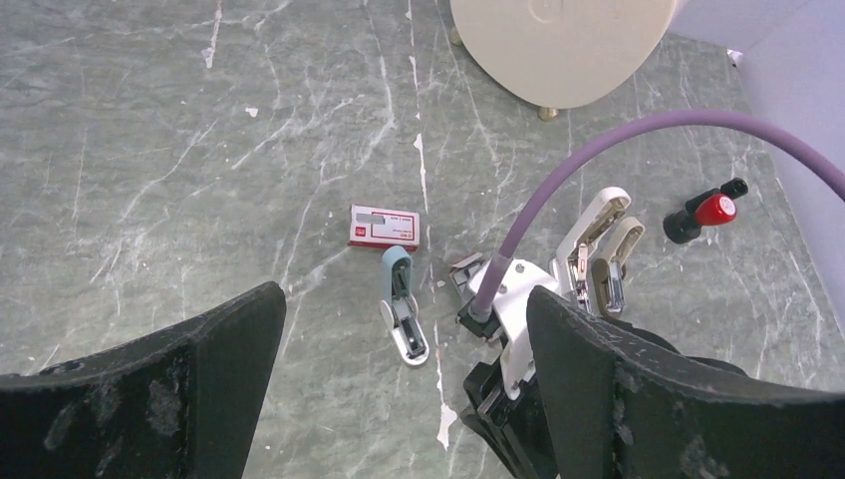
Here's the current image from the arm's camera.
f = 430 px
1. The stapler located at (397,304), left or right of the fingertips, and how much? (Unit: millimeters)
left: 17
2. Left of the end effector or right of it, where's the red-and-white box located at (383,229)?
left
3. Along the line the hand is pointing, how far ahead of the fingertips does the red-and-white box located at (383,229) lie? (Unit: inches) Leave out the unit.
7.6
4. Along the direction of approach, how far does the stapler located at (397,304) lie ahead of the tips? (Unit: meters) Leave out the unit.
0.122
